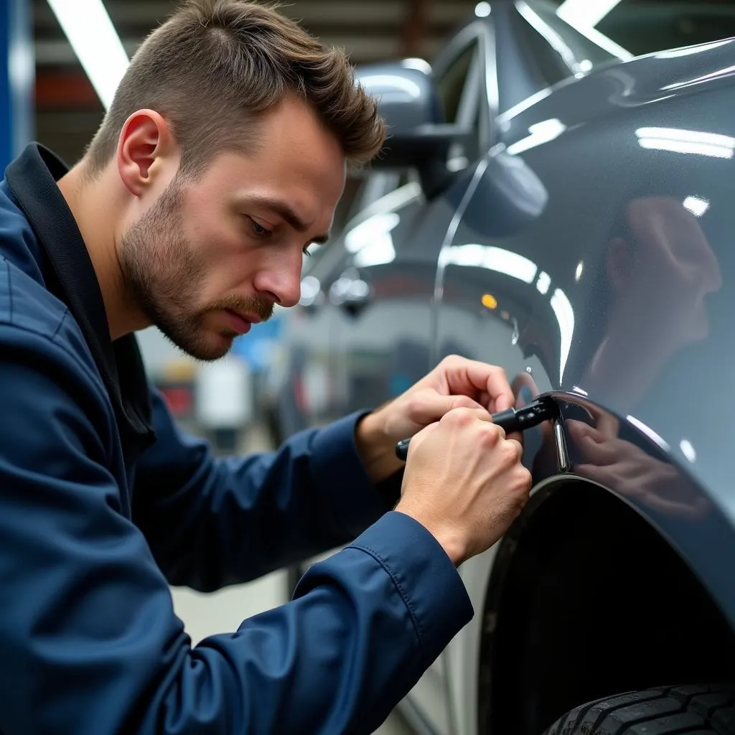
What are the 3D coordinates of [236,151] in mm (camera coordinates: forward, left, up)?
(952, 139, 229)

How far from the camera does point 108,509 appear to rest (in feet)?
2.40

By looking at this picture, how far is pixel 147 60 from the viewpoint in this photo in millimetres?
1090

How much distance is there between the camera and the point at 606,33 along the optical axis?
4.38 ft

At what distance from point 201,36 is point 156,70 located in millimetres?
67

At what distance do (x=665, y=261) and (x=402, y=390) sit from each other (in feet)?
2.00

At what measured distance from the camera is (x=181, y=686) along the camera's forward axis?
71cm

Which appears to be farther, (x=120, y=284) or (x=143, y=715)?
(x=120, y=284)

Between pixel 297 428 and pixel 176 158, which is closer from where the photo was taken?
pixel 176 158

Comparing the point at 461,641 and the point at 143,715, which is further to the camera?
the point at 461,641

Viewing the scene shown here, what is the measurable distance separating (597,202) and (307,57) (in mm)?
414

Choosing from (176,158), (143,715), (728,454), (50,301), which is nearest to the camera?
(728,454)

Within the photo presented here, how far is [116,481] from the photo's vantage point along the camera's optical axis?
92cm

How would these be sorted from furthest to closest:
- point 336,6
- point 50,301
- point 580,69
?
1. point 336,6
2. point 580,69
3. point 50,301

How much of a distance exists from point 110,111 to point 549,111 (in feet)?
1.79

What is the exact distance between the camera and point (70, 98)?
8.80m

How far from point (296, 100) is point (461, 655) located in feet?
2.11

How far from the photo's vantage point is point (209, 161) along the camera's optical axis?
3.15 feet

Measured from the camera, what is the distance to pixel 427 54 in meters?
9.17

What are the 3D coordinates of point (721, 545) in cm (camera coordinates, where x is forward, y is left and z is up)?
(55, -22, -11)

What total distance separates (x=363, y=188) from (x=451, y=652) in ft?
6.97

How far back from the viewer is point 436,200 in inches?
53.1

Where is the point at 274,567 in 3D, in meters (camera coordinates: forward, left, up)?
(1.34, 0.14, -0.30)
